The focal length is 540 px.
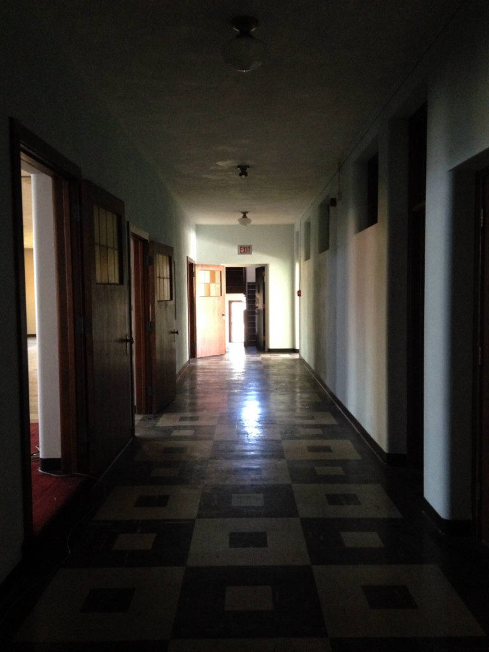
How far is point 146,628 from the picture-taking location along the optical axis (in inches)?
86.4

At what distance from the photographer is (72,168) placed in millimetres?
3439

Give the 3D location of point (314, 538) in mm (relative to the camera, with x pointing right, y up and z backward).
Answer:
(386, -1177, -2992)

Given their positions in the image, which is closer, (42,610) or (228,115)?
(42,610)

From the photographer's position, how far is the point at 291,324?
12164 mm

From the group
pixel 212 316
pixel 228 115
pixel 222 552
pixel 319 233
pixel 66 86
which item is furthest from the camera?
pixel 212 316

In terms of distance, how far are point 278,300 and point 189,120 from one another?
7590 mm

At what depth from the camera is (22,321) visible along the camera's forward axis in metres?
2.63

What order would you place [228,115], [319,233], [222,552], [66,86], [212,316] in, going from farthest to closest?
[212,316] > [319,233] > [228,115] > [66,86] > [222,552]

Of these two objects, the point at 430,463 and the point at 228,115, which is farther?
the point at 228,115

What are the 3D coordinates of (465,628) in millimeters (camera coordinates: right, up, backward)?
(889, -1220, -2176)

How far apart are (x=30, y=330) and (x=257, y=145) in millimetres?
13156

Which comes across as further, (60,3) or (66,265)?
(66,265)

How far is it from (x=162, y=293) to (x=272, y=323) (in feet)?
19.2

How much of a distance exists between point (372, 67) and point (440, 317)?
1.77 m

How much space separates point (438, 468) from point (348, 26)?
2574 mm

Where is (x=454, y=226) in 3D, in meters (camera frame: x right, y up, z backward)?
(1.14, 0.54, -2.93)

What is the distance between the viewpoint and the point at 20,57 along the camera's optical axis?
2.66 meters

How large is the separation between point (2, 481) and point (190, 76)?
2827 millimetres

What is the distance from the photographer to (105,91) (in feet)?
13.0

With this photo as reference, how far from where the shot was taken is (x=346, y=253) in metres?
5.80

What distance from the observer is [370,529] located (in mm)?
3104

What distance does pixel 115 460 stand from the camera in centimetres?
445
